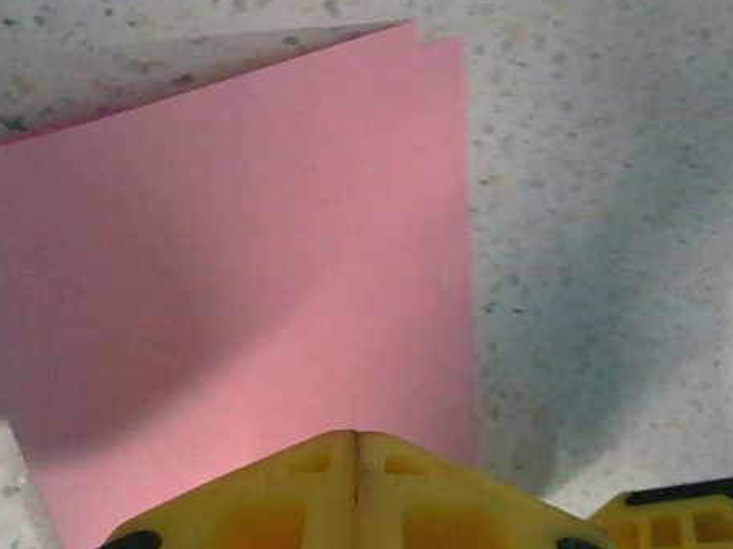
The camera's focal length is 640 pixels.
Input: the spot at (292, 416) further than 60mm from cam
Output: yes
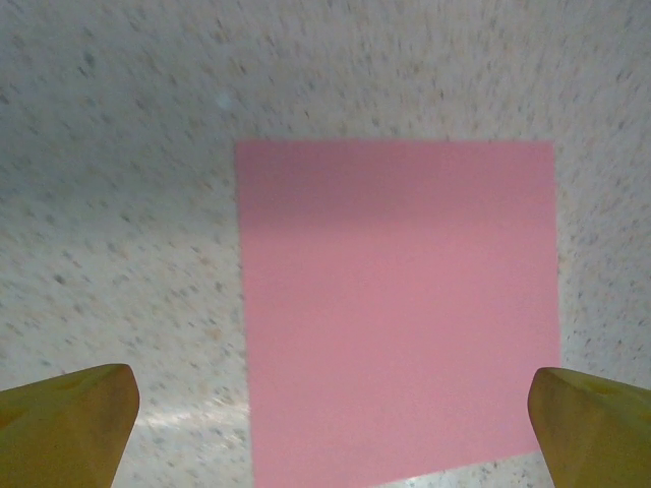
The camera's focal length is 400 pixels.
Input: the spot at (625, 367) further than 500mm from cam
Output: no
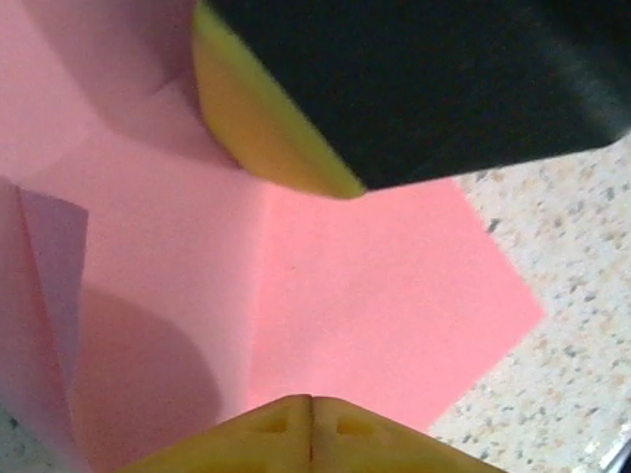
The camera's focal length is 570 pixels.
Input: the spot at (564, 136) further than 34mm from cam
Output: yes
